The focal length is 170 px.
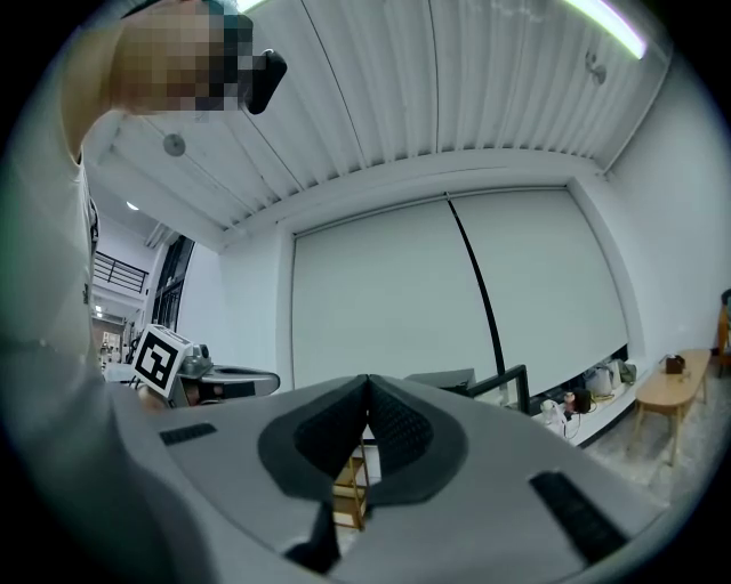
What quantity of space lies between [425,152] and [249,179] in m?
1.857

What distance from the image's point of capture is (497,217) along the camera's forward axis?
139.3 centimetres

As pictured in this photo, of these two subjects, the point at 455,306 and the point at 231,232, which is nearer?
the point at 455,306

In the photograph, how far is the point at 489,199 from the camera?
57.68 inches

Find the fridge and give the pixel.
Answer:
(457, 380)

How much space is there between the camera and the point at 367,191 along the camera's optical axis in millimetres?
1595

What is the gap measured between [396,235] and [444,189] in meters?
0.721

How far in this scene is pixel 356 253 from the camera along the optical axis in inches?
65.48

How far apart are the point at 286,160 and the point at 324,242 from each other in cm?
93.7

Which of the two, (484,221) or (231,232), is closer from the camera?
(484,221)

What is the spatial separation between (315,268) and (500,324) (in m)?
1.763

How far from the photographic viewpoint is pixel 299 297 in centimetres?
169.3

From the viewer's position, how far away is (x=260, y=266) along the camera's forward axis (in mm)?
1723

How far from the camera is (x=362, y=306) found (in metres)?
1.500

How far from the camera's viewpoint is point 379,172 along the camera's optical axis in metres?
1.543

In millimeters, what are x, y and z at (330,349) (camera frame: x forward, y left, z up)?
(1461, 331, -510)

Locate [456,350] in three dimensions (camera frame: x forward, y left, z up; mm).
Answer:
(1210, -678, -455)
